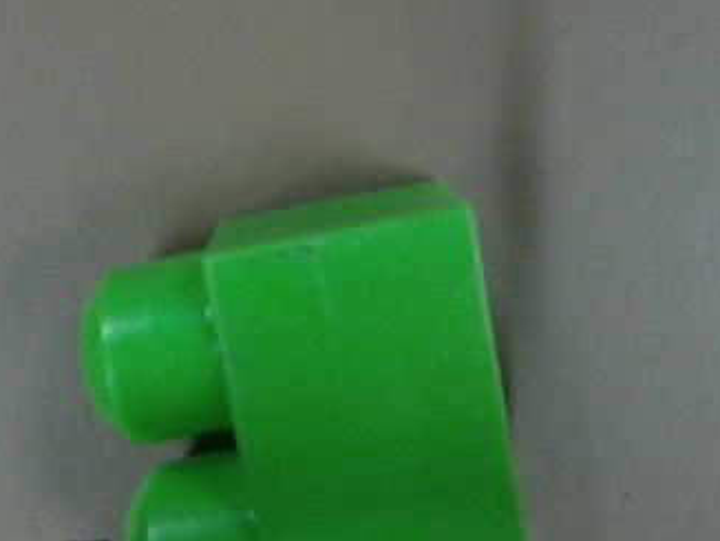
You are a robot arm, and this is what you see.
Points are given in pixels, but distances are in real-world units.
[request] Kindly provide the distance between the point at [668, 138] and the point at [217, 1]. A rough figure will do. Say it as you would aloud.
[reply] seventy-seven millimetres
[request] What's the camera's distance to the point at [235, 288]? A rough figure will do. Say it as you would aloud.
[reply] one hundred thirty-six millimetres
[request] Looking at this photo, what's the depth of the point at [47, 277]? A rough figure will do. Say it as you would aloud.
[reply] one hundred sixty-six millimetres
